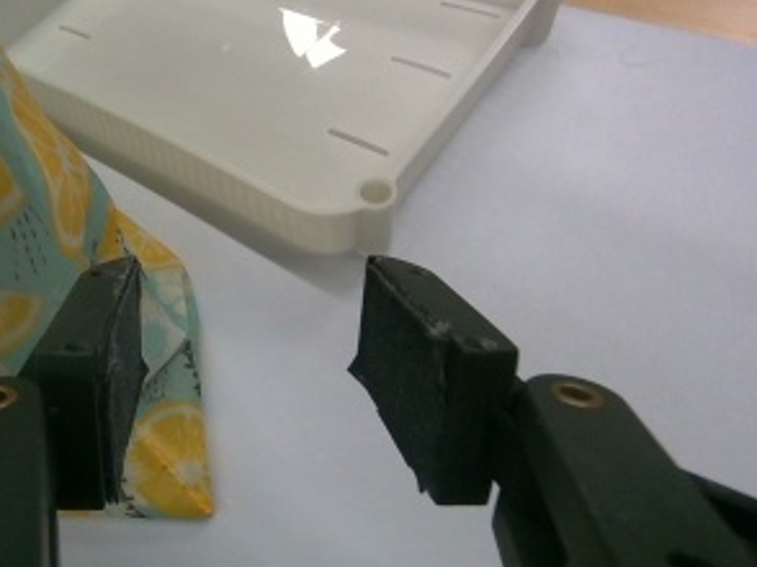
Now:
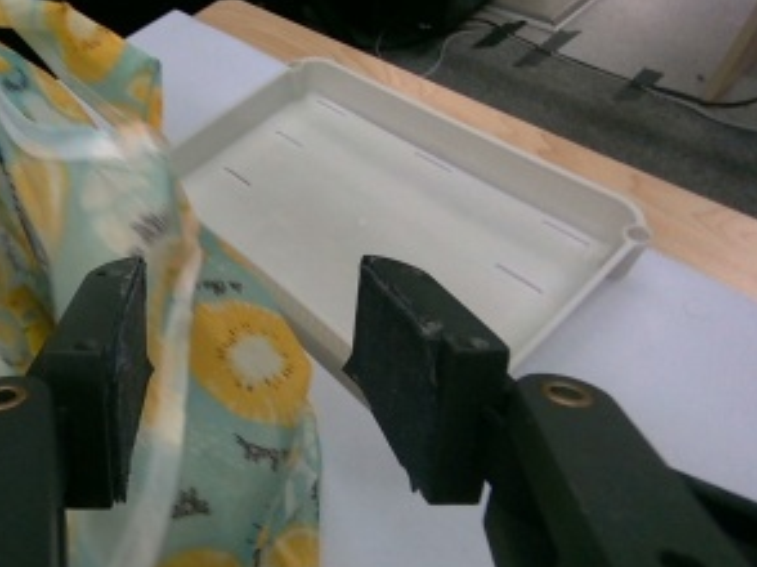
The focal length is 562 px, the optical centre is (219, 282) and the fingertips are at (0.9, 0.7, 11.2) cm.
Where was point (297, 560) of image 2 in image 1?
[172, 450]
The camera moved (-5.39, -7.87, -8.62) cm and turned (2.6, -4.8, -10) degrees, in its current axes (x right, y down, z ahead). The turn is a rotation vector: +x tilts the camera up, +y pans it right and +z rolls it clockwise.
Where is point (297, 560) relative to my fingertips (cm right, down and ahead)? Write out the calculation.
Same point in image 1: (172, 450)
Lens distortion: small
With the camera's turn undone = (172, 450) rotated by (-2.6, 4.8, 10) degrees = (188, 470)
Parallax in x = 188 - 297 = -109 px
Pixels from centre = 188 - 219 = -31 px
Depth = (focal length * move right - pixels from centre * move ahead) / parallax = (562 * (-5.39) - (-31) * (-8.62)) / (-109) = (-3029.18 - 267.22) / (-109) = -3296.4 / (-109) = 30.2 cm
Right of the camera = (x - centre x) * depth / focal length = (297 - 219) * 30.2 / 562 = 4.2 cm
Down from the camera = (y - centre y) * depth / focal length = (560 - 282) * 30.2 / 562 = 14.9 cm
From the fingertips = (right, down, depth) - fingertips = (4.2, 14.9, 30.2) - (0.9, 0.7, 11.2) = (3.3, 14.2, 19.0) cm
Between the fingers? no
